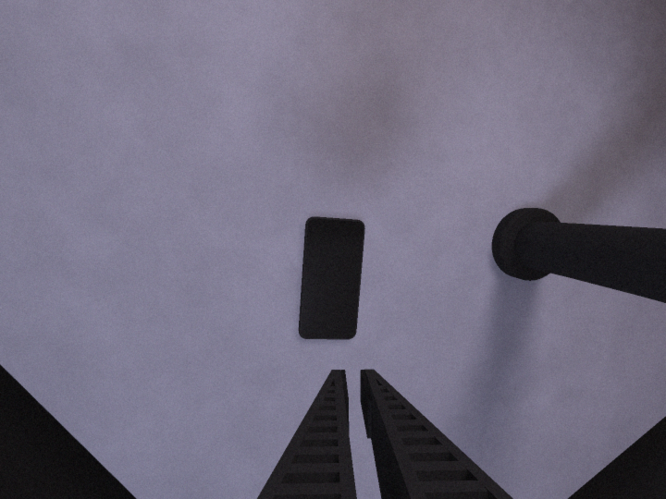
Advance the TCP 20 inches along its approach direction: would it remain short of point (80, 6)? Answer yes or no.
no

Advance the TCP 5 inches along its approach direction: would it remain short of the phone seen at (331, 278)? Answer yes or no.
yes

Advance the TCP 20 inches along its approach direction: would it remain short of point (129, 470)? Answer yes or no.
no

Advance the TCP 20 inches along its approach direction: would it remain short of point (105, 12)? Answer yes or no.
no

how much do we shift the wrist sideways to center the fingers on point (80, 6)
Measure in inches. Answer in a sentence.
For the fingers to line up with point (80, 6), the hand should shift 9.8 inches to the left.

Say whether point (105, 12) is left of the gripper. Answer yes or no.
yes

